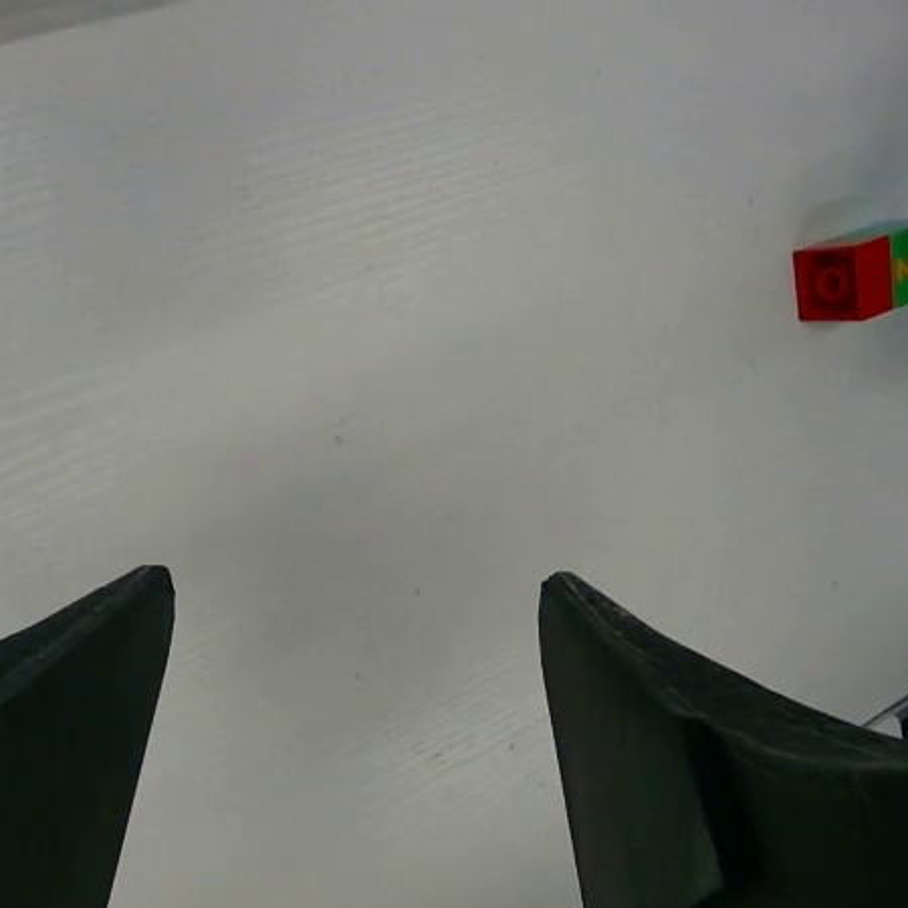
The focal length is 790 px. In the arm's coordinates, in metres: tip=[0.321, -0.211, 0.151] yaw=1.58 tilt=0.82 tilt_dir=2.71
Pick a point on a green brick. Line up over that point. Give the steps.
Green brick: at (904, 243)
Where the gripper would land: (207, 490)
Offset right in the picture ~ 0.283 m
Offset up in the picture ~ 0.093 m
Picture right, in the arm's axes = (cos(yaw), sin(yaw)) = (cos(1.58), sin(1.58)) = (-0.009, 1.000)
Picture up, in the arm's axes = (-sin(yaw), cos(yaw)) = (-1.000, -0.009)
Move = offset right * picture right + offset up * picture up = 0.283 * (-0.009, 1.000) + 0.093 * (-1.000, -0.009) = (-0.096, 0.282) m
Target = tip + move = (0.321, -0.211) + (-0.096, 0.282) = (0.225, 0.071) m
Distance to move = sqrt((-0.096)**2 + 0.282**2) = 0.298 m
Lined up before moving (within 0.02 m)? 0.298 >= 0.02, so no
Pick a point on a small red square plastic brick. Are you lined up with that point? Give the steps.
Small red square plastic brick: at (842, 273)
Where the gripper would land: (207, 490)
Offset right in the picture ~ 0.259 m
Offset up in the picture ~ 0.081 m
Picture right, in the arm's axes = (cos(yaw), sin(yaw)) = (cos(1.58), sin(1.58)) = (-0.009, 1.000)
Picture up, in the arm's axes = (-sin(yaw), cos(yaw)) = (-1.000, -0.009)
Move = offset right * picture right + offset up * picture up = 0.259 * (-0.009, 1.000) + 0.081 * (-1.000, -0.009) = (-0.083, 0.258) m
Target = tip + move = (0.321, -0.211) + (-0.083, 0.258) = (0.238, 0.047) m
Distance to move = sqrt((-0.083)**2 + 0.258**2) = 0.271 m
Lined up (within 0.02 m)? 0.271 >= 0.02, so no
